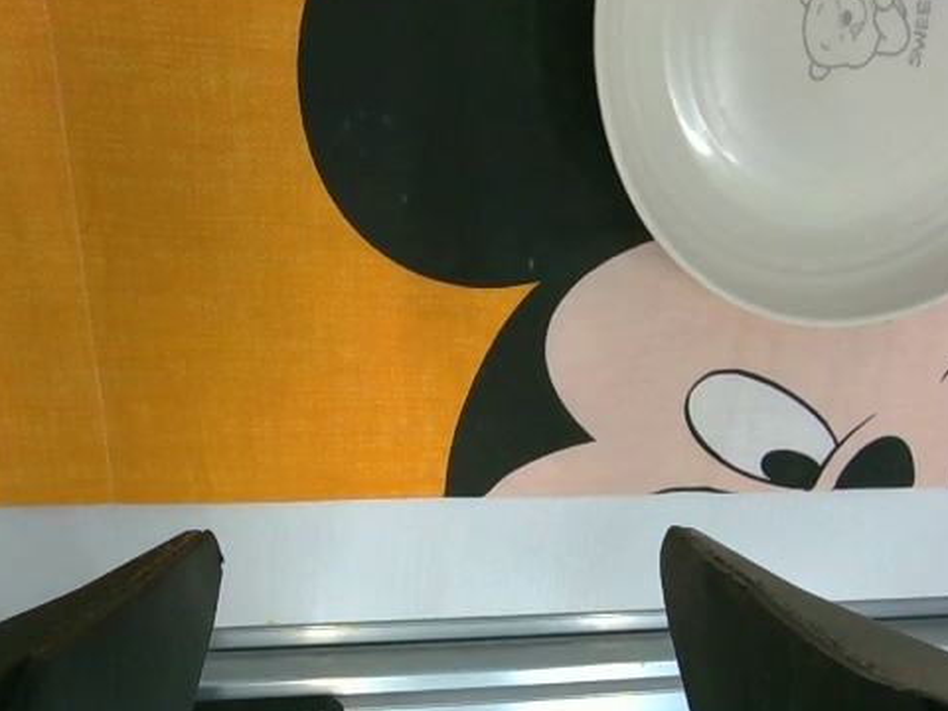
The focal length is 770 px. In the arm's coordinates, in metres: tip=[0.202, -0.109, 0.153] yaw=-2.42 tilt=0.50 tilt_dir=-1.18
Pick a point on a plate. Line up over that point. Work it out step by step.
Plate: pixel (832, 141)
Going straight down, the gripper lands at: (374, 351)
Gap right in the picture ≈ 0.161 m
Gap up in the picture ≈ 0.069 m
Picture right, in the arm's axes = (cos(yaw), sin(yaw)) = (cos(-2.42), sin(-2.42)) = (-0.751, -0.661)
Picture up, in the arm's axes = (-sin(yaw), cos(yaw)) = (0.661, -0.751)
Move = gap right * picture right + gap up * picture up = 0.161 * (-0.751, -0.661) + 0.069 * (0.661, -0.751) = (-0.075, -0.158) m
Goal = tip + move = (0.202, -0.109) + (-0.075, -0.158) = (0.127, -0.267) m
Distance to move = sqrt((-0.075)^2 + (-0.158)^2) = 0.175 m
Lined up to begin with (within 0.02 m)? 0.175 >= 0.02, so no
